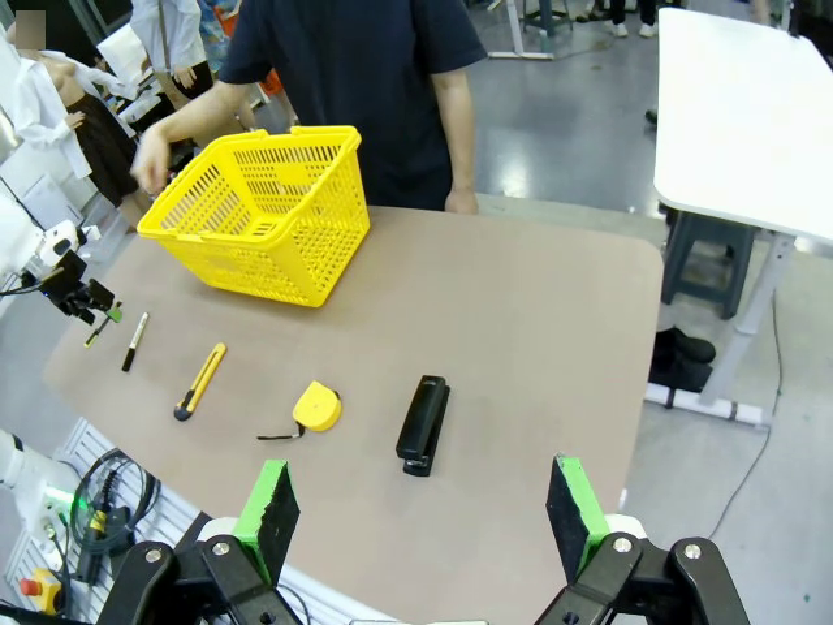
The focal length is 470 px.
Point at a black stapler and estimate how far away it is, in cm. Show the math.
Location: (423, 422)
Opposite edges: (410, 473), (433, 377)
Size in the image = √((433 - 410)² + (473 - 377)²) = 99 px
Physical size ≈ 11.7 cm
Distance = focal length · physical size / size in the image = 470 · 11.7 / 99 = 55.5 cm
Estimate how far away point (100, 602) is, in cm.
65.5
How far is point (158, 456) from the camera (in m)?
0.647
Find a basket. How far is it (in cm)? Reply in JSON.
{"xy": [267, 211], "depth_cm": 90.5}
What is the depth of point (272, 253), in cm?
58.8
